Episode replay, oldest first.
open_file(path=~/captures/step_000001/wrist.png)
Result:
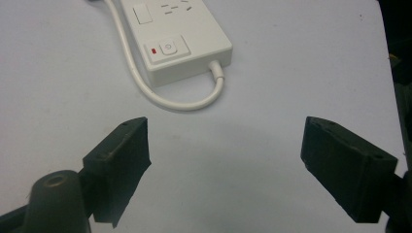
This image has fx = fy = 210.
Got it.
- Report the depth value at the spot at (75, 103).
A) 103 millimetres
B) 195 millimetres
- B
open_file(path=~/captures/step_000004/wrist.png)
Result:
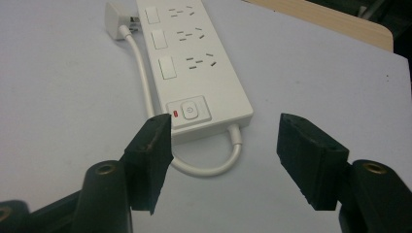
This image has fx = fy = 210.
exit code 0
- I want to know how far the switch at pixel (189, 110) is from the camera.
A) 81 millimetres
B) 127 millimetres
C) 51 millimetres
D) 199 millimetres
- D
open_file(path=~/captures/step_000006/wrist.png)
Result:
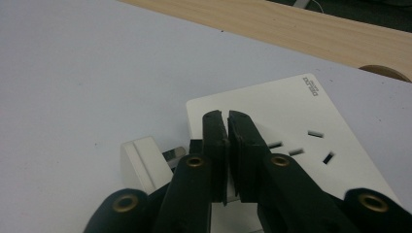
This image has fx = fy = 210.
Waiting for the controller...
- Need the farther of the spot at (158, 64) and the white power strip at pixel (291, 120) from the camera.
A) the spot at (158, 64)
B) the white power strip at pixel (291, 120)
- A
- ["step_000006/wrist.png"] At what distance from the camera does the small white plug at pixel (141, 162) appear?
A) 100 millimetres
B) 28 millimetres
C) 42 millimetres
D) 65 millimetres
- A
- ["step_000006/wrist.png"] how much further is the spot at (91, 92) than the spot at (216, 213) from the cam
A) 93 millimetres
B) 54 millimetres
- A
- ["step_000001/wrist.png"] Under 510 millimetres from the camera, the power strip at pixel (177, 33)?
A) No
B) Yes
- B
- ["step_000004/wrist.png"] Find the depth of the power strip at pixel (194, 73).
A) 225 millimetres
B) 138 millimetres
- A
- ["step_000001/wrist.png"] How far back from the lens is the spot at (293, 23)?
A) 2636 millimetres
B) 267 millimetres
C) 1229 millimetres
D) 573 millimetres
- B
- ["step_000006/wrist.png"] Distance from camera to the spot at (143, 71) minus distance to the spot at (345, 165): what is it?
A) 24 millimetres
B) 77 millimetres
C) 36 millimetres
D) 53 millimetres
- B
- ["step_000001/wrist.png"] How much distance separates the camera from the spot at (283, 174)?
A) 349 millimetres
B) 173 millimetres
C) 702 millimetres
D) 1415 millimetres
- B
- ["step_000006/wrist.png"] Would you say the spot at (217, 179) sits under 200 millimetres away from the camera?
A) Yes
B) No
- A
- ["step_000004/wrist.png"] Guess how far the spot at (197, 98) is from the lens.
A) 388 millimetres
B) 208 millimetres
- B
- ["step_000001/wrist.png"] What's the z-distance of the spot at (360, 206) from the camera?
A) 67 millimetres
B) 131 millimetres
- A
